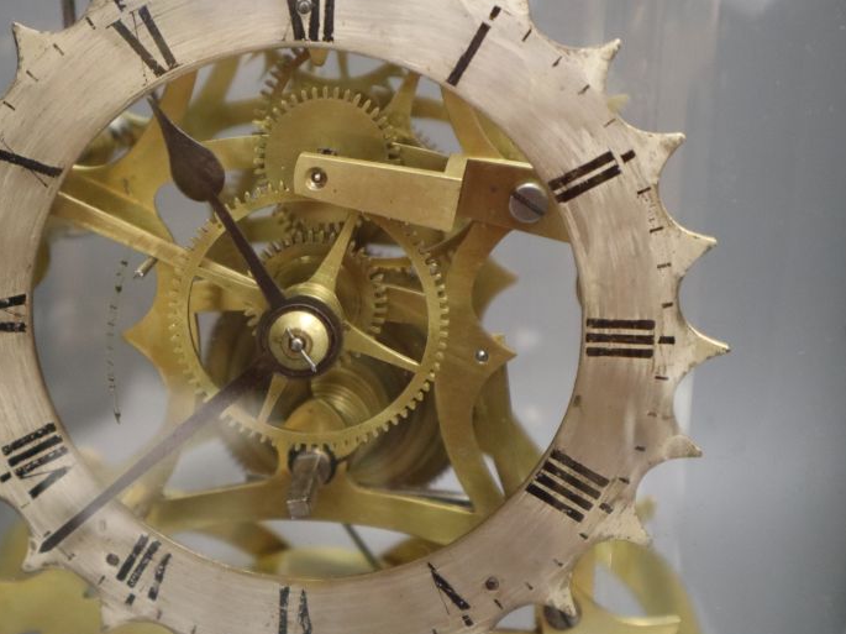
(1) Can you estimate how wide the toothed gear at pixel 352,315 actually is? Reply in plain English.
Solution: Best guess: 5.0cm.
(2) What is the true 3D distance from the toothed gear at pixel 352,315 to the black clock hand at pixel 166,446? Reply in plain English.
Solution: I get 4.2cm.
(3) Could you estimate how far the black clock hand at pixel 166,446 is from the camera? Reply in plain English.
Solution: The depth is 35.0cm.
